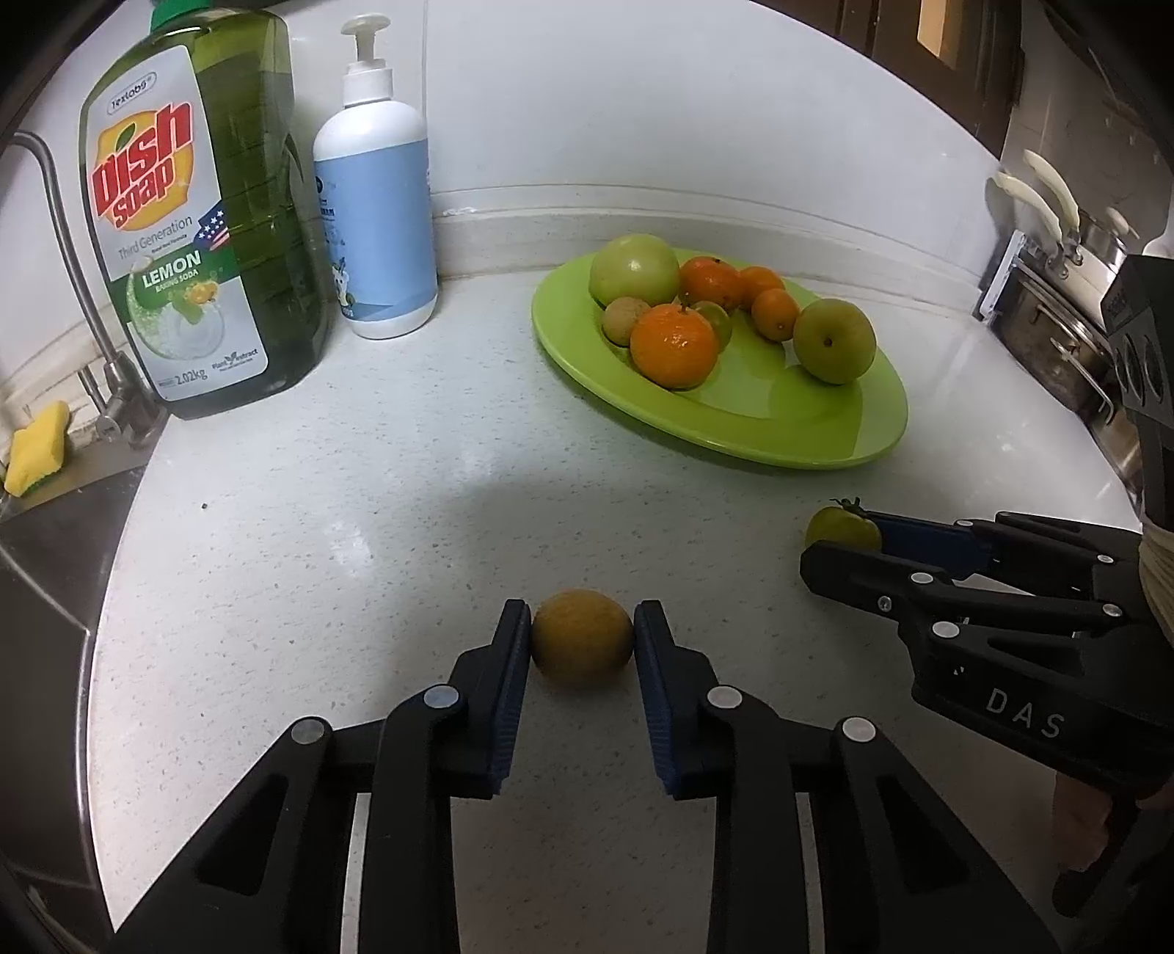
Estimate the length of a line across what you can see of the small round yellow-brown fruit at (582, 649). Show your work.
True size ≈ 2.6 cm
Edge pixels: (582, 588), (582, 688)
Size in the image = 688 − 588 = 100 px
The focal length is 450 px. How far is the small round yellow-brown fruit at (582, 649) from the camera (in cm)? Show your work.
Distance = focal length × true size / size in the image = 450 × 2.6 / 100 = 11.7 cm
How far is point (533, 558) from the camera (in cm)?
15.0
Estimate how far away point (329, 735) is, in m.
0.064
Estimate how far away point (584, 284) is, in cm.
24.6
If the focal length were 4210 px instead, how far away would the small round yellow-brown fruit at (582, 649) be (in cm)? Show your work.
Distance = focal length × true size / size in the image = 4210 × 2.6 / 100 = 109.5 cm
